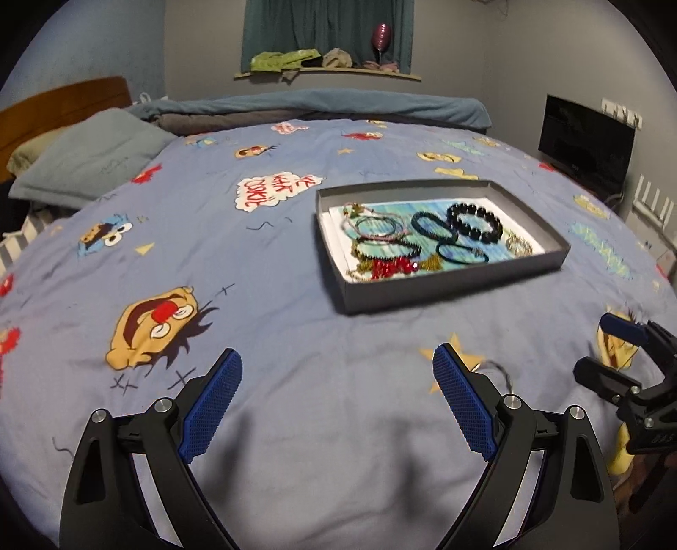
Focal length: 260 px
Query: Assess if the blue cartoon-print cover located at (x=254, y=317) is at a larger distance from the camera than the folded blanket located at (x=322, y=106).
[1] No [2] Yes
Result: 1
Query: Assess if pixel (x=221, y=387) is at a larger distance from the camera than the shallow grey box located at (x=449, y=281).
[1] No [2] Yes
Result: 1
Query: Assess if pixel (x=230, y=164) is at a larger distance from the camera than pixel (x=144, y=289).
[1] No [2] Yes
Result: 2
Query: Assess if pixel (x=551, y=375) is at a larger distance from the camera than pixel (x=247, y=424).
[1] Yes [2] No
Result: 1
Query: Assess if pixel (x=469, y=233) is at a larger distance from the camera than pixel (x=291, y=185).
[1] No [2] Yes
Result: 1
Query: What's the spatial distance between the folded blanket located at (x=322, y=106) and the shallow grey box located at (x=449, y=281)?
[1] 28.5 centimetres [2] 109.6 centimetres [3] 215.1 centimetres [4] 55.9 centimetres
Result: 2
